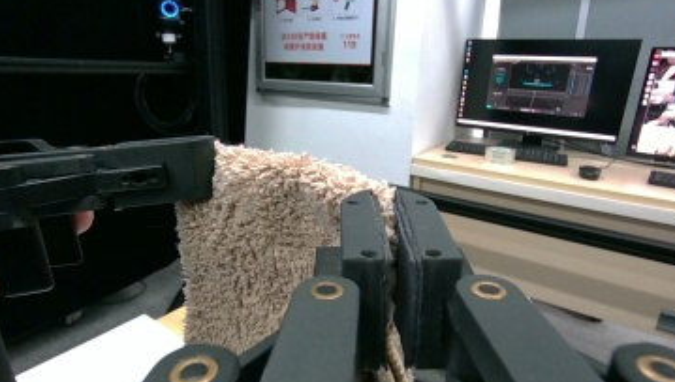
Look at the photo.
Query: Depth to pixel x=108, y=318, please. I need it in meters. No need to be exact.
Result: 1.68 m.
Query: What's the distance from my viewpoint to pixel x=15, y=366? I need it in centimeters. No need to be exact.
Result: It's 142 cm away.
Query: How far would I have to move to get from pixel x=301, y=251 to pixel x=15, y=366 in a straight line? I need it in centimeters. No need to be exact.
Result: It comes to 178 cm.
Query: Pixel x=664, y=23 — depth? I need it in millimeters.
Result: Approximately 1423 mm.
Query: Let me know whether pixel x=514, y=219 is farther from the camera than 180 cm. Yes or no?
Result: No.
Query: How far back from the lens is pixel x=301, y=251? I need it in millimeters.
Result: It's about 153 mm away.
